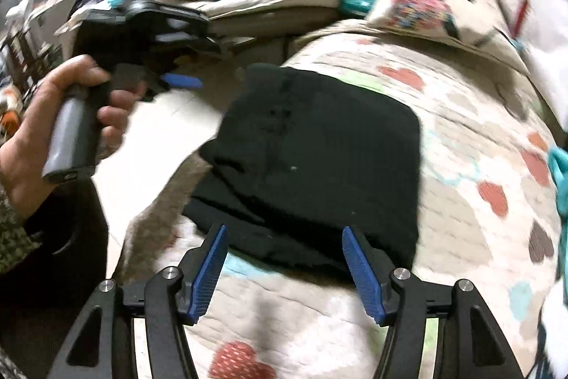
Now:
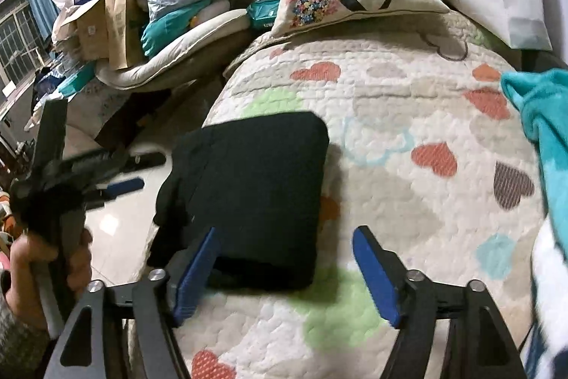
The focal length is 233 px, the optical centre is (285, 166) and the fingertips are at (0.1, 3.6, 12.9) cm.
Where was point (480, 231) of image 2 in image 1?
[514, 273]
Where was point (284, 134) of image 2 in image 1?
[385, 116]
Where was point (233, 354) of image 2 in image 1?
[280, 353]
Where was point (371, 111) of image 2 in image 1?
[448, 133]
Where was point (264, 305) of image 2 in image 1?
[332, 298]
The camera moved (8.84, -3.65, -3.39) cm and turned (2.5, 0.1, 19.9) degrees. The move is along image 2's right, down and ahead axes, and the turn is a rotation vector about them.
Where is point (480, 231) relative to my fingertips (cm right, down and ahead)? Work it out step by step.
In image 1: (514, 273)
Lens distortion: too large to triangulate
Depth by eye ~ 17.7 cm
Right of the camera ~ 21.1 cm
Down from the camera ~ 7.0 cm
Offset = (right, down, depth) - fingertips = (21.1, 7.0, 17.7) - (0.1, 3.6, 12.9) = (21.0, 3.4, 4.8) cm
Between the fingers? no
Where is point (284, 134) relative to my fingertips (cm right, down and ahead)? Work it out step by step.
In image 1: (385, 116)
Lens distortion: too large to triangulate
Depth by eye ~ 23.9 cm
Right of the camera = (x - centre x) * depth / focal length = (284 - 285) * 23.9 / 233 = -0.1 cm
Down from the camera = (y - centre y) * depth / focal length = (134 - 166) * 23.9 / 233 = -3.3 cm
Offset = (right, down, depth) - fingertips = (-0.1, -3.3, 23.9) - (0.1, 3.6, 12.9) = (-0.2, -6.9, 11.0) cm
Between the fingers? no
